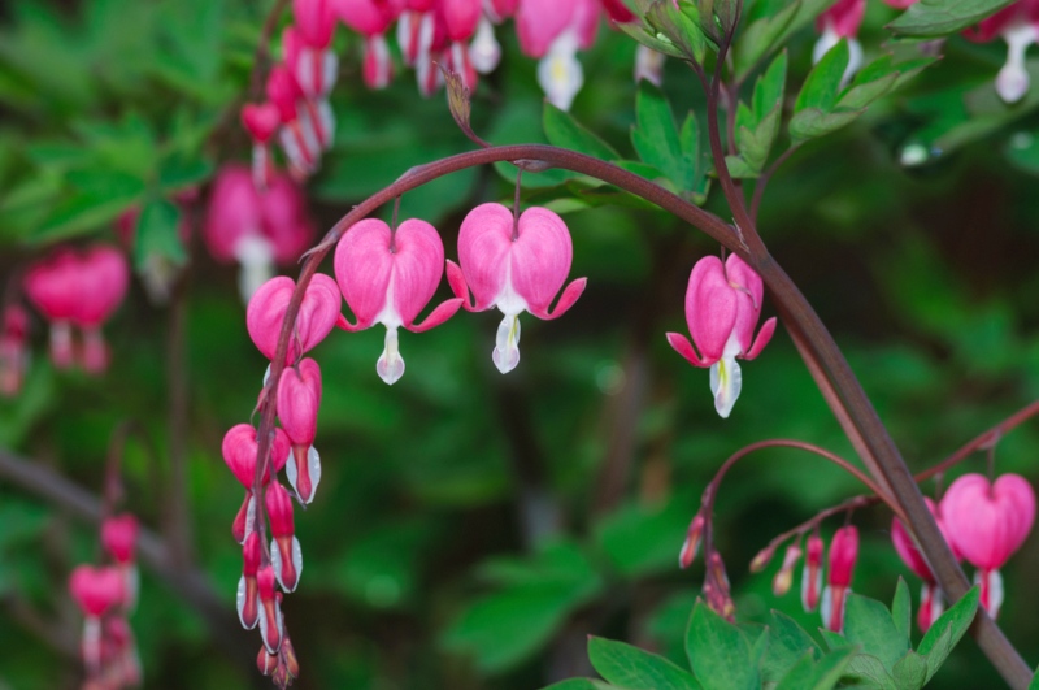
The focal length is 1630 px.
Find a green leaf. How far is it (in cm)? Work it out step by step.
Location: (948, 630)
Endpoints: (925, 681), (977, 587)
Span in the image = √((977 - 925)² + (681 - 587)²) = 107 px
True span ≈ 2.0 cm
Distance = focal length × true span / span in the image = 1630 × 2.0 / 107 = 30.5 cm
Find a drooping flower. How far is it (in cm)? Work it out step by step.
Location: (513, 269)
Endpoints: (508, 209), (514, 367)
Span in the image = √((514 - 508)² + (367 - 209)²) = 158 px
True span ≈ 3.1 cm
Distance = focal length × true span / span in the image = 1630 × 3.1 / 158 = 32.0 cm
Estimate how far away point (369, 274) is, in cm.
32.2
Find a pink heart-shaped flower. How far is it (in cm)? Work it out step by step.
Location: (305, 320)
Endpoints: (248, 330), (340, 296)
Span in the image = √((340 - 248)² + (330 - 296)²) = 98 px
True span ≈ 2.0 cm
Distance = focal length × true span / span in the image = 1630 × 2.0 / 98 = 33.3 cm
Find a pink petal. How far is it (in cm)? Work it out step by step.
Location: (485, 251)
Endpoints: (481, 311), (490, 203)
Span in the image = √((490 - 481)² + (311 - 203)²) = 108 px
True span ≈ 2.2 cm
Distance = focal length × true span / span in the image = 1630 × 2.2 / 108 = 33.2 cm
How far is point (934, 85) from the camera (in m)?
0.449
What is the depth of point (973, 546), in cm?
35.5
